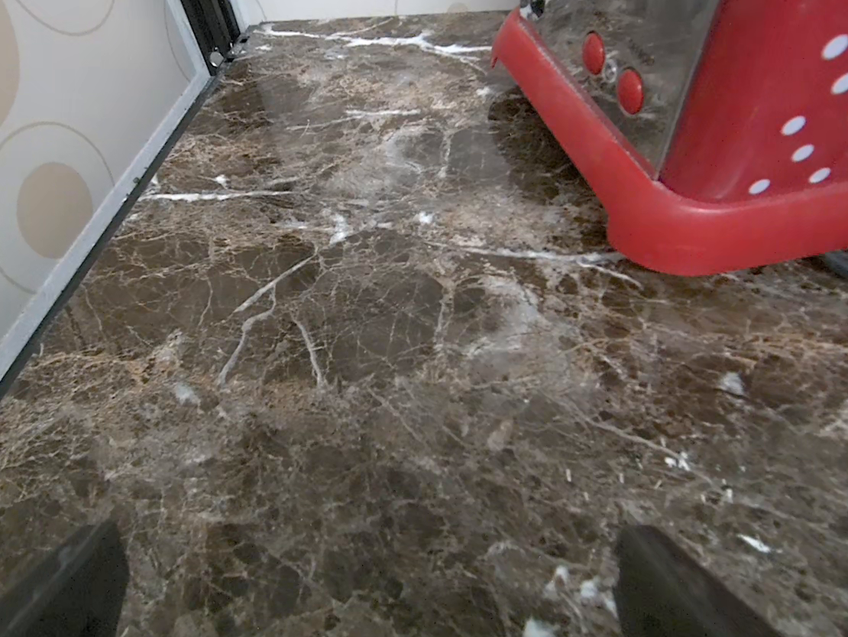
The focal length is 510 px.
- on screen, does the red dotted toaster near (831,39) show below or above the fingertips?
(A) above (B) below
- (A) above
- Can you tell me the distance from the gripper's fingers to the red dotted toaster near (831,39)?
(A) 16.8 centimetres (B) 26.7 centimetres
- (A) 16.8 centimetres
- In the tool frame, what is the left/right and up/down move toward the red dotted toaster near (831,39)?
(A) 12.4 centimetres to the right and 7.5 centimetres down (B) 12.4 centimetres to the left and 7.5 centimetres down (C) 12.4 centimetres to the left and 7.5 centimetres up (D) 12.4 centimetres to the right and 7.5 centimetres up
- (D) 12.4 centimetres to the right and 7.5 centimetres up
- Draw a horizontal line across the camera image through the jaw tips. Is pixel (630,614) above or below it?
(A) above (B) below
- (B) below
